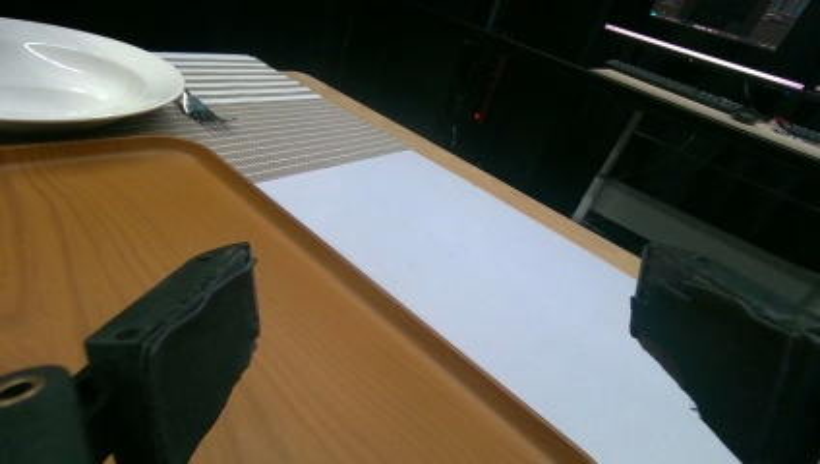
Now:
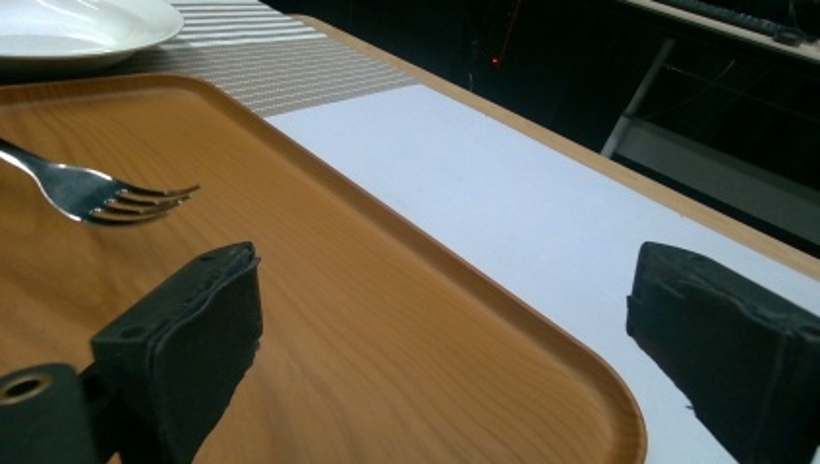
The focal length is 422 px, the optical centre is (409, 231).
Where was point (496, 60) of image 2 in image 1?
[478, 115]
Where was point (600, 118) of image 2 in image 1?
[575, 179]
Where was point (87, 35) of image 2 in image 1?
[85, 90]
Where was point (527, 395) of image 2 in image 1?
out of view
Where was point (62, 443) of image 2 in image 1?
on the gripper
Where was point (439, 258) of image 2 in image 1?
[428, 342]
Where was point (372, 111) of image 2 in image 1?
[362, 178]
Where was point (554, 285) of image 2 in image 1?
[538, 370]
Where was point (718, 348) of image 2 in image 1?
on the gripper
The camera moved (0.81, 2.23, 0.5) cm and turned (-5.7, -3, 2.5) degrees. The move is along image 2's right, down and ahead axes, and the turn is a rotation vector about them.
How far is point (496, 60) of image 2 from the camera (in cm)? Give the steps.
Same point in image 1: (478, 115)
Lens distortion: small
Without the rotation = (478, 115) rotated by (5.7, 3, -2.5) degrees = (497, 63)
Parallax in y = 63 - 60 = 3 px, too small to triangulate
Depth ~ 175.1 cm
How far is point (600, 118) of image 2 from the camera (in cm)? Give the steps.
Same point in image 1: (575, 179)
Lens distortion: small
Without the rotation = (575, 179) rotated by (5.7, 3, -2.5) degrees = (601, 126)
Parallax in y = 126 - 118 = 8 px, too small to triangulate
Depth ~ 158.2 cm
